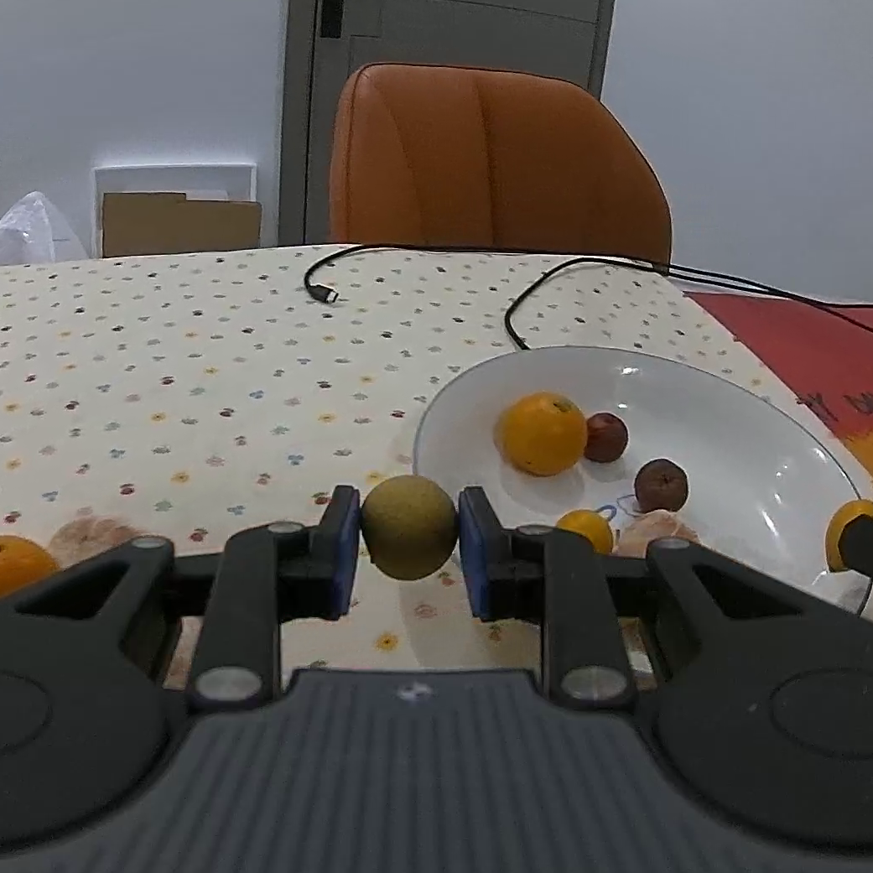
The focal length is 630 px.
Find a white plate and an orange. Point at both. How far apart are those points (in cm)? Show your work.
White plate: pixel (766, 488), depth ~ 27.0 cm
Orange: pixel (543, 431), depth ~ 27.4 cm
Difference across the image ~ 12.2 cm
Depth difference = 27.4 - 27.0 = 0.4 cm
Distance = sqrt(difference across the image**2 + depth difference**2) = sqrt(12.2**2 + 0.4**2) = 12.2 cm
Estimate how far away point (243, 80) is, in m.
1.491
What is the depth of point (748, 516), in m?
0.264
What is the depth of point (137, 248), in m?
1.587
